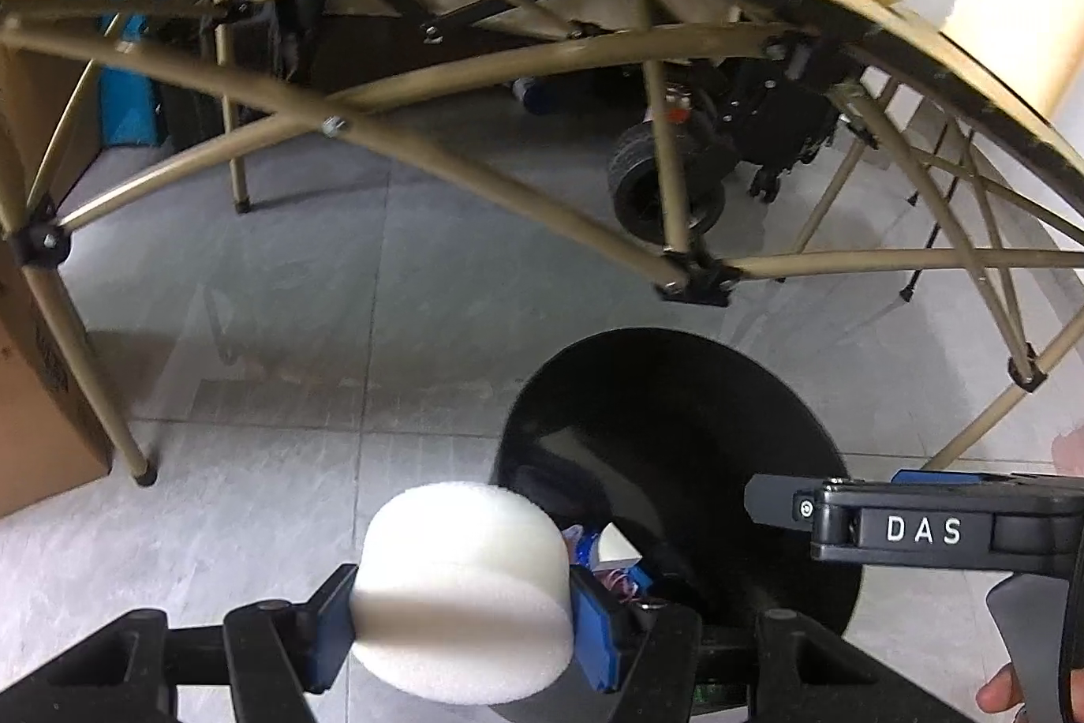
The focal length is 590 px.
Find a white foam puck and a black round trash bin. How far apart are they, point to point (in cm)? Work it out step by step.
White foam puck: pixel (465, 593), depth: about 12.3 cm
Black round trash bin: pixel (690, 411), depth: about 38.3 cm
Difference in the image plane: about 16.2 cm
Depth difference = 38.3 - 12.3 = 26.0 cm
Distance = sqrt(difference in the image plane^2 + depth difference^2) = sqrt(16.2^2 + 26.0^2) = 30.6 cm
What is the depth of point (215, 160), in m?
0.252
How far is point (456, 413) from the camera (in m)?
0.620
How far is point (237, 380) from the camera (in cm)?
60.8
